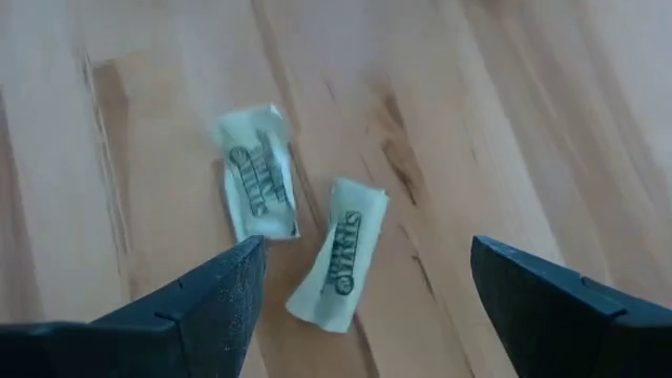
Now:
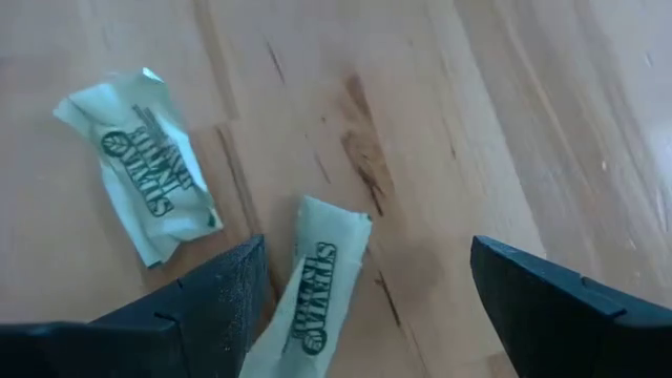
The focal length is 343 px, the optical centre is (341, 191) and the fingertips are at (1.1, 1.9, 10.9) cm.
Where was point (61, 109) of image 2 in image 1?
[212, 127]
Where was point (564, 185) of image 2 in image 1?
[570, 180]
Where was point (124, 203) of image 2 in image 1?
[235, 202]
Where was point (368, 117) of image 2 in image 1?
[401, 127]
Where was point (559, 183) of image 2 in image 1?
[565, 178]
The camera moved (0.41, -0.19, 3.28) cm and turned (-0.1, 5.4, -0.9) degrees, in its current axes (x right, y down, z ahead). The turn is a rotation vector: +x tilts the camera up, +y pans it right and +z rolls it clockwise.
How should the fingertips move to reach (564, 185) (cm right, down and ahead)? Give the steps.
In image 1: (570, 180)
Lens distortion: small
Corrected for the turn = (570, 180) rotated by (0.1, -5.4, 0.9) degrees = (526, 183)
Shift in x = 526 - 564 = -38 px
Pixels from centre = 526 - 341 = 185 px
Depth = (focal length · move right - pixels from centre · move ahead) / shift = (343 · 0.41 - 185 · 3.28) / (-38) = (140.63 - 606.8) / (-38) = -466.17 / (-38) = 12.3 cm
Right of the camera = (x - centre x) · depth / focal length = (564 - 341) · 12.3 / 343 = 8.0 cm
Down from the camera = (y - centre y) · depth / focal length = (185 - 191) · 12.3 / 343 = -0.2 cm
Offset = (right, down, depth) - fingertips = (8.0, -0.2, 12.3) - (1.1, 1.9, 10.9) = (6.9, -2.1, 1.4) cm
Between the fingers? no
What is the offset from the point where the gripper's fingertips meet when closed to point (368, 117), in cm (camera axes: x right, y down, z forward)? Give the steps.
In image 1: (401, 127)
Lens distortion: small
Corrected for the turn = (401, 127) rotated by (0.1, -5.4, 0.9) degrees = (369, 128)
Shift in y = 128 - 117 = 11 px
Pixels from centre = 128 - 191 = -63 px
Depth = (focal length · move down - pixels from centre · move ahead) / shift = (343 · (-0.19) - (-63) · 3.28) / 11 = (-65.17 - (-206.64)) / 11 = 141.47 / 11 = 12.9 cm
Right of the camera = (x - centre x) · depth / focal length = (368 - 341) · 12.9 / 343 = 1.0 cm
Down from the camera = (y - centre y) · depth / focal length = (117 - 191) · 12.9 / 343 = -2.8 cm
Offset = (right, down, depth) - fingertips = (1.0, -2.8, 12.9) - (1.1, 1.9, 10.9) = (-0.1, -4.7, 2.0) cm
Between the fingers? no
